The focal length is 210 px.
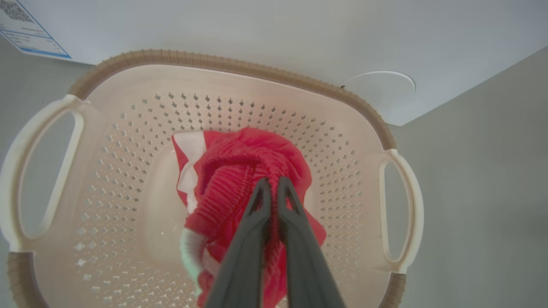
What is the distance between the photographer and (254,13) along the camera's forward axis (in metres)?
0.196

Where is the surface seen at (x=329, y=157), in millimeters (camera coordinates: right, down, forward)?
(63, 10, 235)

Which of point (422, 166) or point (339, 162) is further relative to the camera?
point (422, 166)

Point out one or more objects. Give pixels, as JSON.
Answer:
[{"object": "blue label", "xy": [26, 30]}]

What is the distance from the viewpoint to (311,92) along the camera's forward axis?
0.216 m

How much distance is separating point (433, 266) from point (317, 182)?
11.81 inches

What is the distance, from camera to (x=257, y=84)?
0.215 m

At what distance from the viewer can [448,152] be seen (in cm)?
41.7

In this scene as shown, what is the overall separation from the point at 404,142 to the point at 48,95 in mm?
582

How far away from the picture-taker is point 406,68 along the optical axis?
9.88 inches

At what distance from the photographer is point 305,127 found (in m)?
0.245

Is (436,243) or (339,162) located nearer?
(339,162)

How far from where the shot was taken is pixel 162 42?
0.803 ft

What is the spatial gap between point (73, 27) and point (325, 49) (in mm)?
292

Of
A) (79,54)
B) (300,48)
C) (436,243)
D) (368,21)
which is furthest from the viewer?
(436,243)

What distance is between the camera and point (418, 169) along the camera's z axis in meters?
0.390

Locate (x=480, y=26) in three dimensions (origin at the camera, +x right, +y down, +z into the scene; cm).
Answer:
(19.2, -11.4, 18.1)

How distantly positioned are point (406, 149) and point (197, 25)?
39.9cm
